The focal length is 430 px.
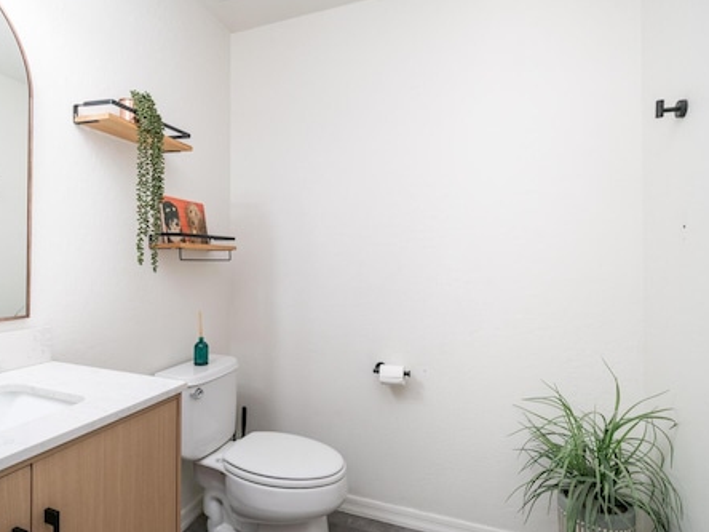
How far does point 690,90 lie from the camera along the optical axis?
1.43 m

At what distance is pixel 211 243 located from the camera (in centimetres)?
193

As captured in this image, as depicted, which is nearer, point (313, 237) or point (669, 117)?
point (669, 117)

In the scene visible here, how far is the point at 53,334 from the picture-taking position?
1.22m

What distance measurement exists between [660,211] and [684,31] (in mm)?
570

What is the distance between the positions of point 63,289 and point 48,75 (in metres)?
0.68

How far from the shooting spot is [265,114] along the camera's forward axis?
7.26 feet

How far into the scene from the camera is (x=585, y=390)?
1.84 meters

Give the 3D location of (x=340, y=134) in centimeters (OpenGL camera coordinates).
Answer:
(-8, 65, -210)

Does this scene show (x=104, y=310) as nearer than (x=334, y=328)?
Yes

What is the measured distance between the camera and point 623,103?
178 centimetres

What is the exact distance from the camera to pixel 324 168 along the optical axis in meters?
2.12

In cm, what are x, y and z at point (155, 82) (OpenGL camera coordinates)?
(-84, 77, -167)

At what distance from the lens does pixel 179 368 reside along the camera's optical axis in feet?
5.64

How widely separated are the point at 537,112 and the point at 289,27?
128 centimetres

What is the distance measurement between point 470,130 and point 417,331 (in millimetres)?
923

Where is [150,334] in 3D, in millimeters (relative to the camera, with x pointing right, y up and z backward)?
(-842, -283, -1652)

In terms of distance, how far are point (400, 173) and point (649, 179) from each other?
922mm

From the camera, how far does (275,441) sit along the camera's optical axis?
5.64 feet

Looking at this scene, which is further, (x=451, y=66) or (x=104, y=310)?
(x=451, y=66)

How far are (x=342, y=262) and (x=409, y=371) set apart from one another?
1.94 feet
